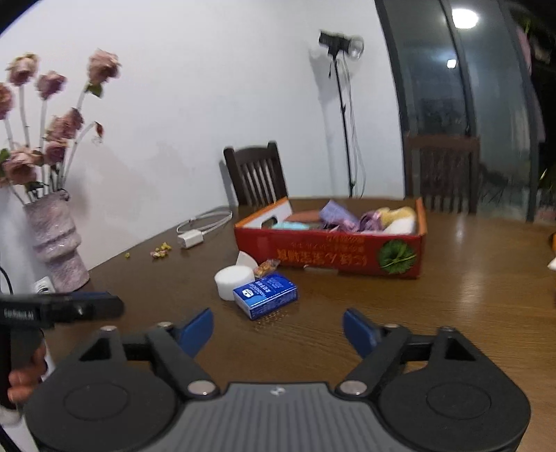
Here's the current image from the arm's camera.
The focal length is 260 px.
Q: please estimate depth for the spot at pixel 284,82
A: 134.8 cm
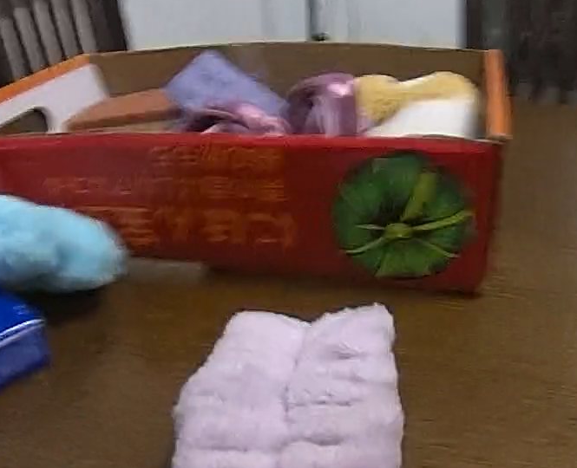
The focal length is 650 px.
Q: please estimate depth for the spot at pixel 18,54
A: 90.4 cm
